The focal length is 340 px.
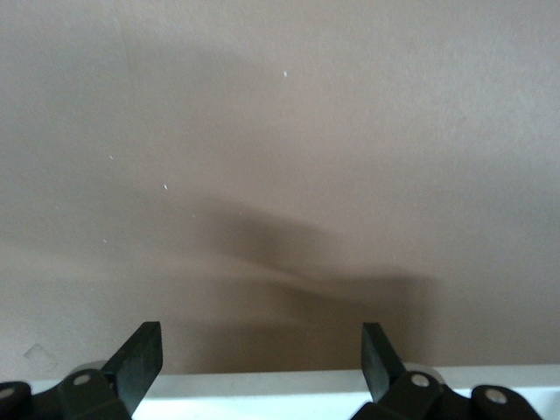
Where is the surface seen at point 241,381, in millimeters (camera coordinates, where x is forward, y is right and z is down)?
(159, -20, 79)

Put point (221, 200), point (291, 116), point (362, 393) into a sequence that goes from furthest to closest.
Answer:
point (221, 200)
point (291, 116)
point (362, 393)

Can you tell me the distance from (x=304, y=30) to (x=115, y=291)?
205 millimetres

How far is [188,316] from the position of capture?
0.24 metres

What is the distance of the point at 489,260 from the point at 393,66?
0.13m

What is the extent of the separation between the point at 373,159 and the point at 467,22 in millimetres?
79

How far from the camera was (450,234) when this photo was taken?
0.667 feet

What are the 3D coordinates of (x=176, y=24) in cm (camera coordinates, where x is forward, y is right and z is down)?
(17.2, -5.4, -9.6)

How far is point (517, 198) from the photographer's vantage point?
0.19 m

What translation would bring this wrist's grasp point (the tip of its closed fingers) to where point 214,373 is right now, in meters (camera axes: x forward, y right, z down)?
(0.092, -0.041, 0.059)

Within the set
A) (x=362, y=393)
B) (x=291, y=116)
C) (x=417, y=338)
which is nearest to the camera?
(x=362, y=393)

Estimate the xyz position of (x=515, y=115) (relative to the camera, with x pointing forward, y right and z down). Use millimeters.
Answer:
(177, 123, -51)

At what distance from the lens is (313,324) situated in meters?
0.23

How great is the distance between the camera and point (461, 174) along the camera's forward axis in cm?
19.0

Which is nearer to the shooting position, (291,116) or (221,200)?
(291,116)

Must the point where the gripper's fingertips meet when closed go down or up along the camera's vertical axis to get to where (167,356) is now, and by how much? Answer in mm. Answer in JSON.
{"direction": "down", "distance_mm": 45}

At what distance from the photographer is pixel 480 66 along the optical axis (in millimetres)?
169

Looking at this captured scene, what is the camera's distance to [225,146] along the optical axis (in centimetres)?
19.3

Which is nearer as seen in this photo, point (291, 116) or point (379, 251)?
point (291, 116)

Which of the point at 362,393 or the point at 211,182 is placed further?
the point at 211,182

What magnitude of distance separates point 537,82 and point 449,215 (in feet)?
0.26

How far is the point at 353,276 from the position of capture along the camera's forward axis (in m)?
0.22

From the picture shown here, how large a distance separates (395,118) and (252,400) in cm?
15.7

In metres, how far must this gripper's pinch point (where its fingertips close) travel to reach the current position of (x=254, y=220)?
0.07

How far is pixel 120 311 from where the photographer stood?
0.788 ft

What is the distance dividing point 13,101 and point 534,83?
0.922 ft

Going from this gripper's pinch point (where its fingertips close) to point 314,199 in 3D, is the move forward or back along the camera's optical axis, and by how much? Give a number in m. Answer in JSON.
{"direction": "forward", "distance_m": 0.037}
